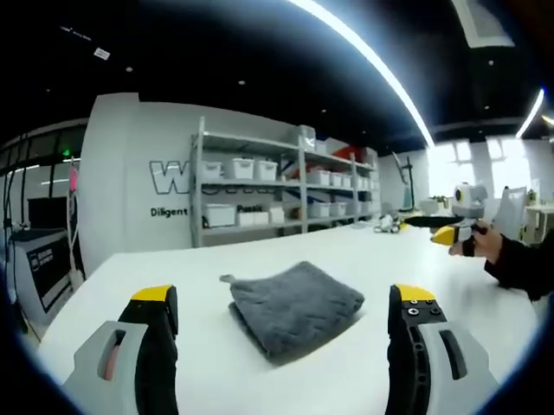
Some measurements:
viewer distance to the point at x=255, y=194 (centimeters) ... 310
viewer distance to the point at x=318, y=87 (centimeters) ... 251
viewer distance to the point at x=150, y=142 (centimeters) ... 207
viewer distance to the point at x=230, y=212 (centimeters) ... 239
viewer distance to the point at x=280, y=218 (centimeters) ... 288
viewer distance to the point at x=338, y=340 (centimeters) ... 21
